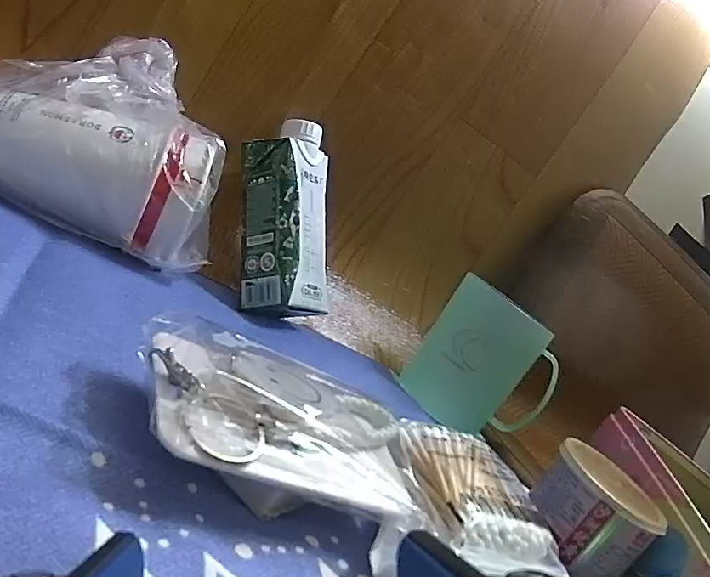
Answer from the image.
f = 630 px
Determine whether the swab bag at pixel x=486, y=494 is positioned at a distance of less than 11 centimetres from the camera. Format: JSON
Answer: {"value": false}
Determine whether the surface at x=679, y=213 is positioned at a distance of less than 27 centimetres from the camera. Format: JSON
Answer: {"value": false}
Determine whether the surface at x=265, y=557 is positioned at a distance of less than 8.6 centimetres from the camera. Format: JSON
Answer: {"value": false}
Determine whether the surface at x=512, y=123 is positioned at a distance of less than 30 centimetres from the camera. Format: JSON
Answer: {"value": false}
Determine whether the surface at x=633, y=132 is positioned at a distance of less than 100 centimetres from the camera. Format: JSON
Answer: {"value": true}
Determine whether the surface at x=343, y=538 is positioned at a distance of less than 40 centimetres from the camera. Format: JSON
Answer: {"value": true}
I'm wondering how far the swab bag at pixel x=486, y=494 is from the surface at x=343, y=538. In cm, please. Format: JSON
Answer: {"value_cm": 7.1}
